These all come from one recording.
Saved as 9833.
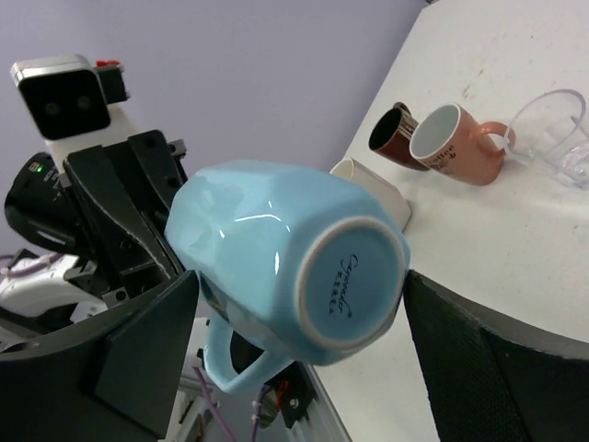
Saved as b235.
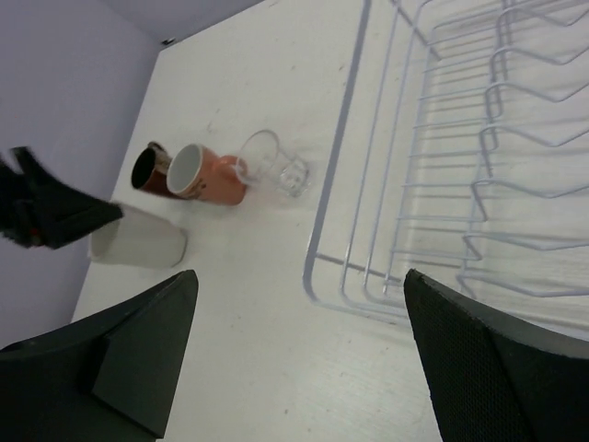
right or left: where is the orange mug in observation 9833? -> right
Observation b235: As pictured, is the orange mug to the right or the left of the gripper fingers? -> left
